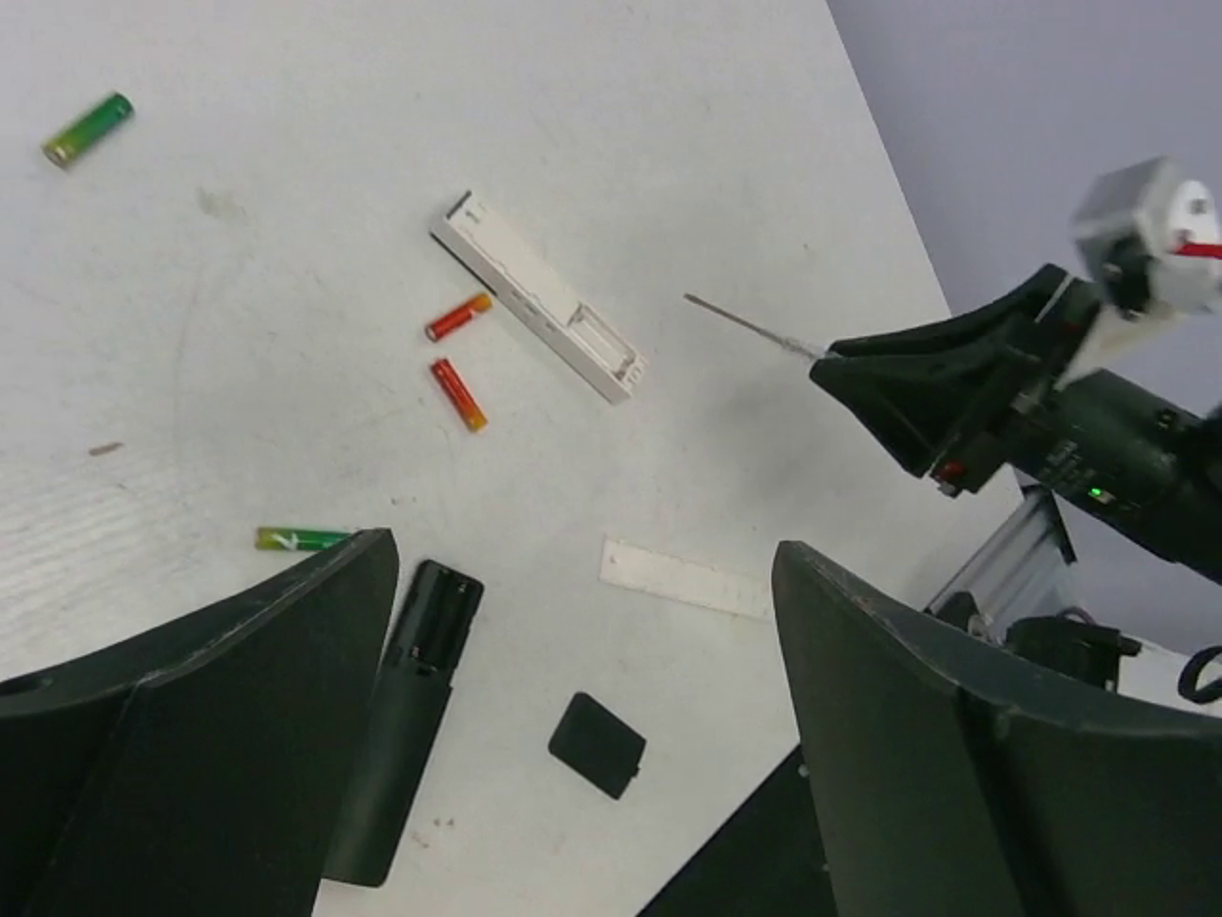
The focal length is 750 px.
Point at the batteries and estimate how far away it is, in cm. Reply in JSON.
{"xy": [88, 128], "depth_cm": 32.7}
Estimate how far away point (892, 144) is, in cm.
76.2
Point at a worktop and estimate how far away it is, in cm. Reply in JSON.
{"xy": [289, 251], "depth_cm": 37.8}
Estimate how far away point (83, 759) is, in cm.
6.4
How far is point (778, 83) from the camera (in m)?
0.646
